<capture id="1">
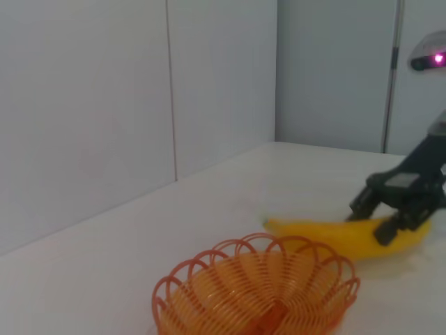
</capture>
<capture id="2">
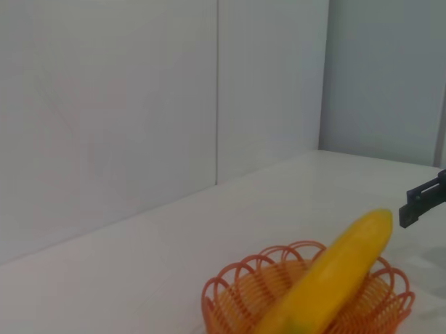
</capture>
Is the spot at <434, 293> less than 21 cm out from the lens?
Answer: no
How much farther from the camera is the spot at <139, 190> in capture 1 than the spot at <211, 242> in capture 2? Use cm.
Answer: 12.5 cm
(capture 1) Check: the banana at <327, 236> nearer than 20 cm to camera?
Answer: no
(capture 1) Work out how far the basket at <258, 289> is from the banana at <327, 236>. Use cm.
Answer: 10.3 cm
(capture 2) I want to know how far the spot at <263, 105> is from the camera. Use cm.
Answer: 80.8 cm
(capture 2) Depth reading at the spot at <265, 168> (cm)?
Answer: 85.8 cm
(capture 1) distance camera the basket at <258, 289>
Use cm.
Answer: 36.9 cm
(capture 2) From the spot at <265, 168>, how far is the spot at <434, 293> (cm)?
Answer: 46.5 cm
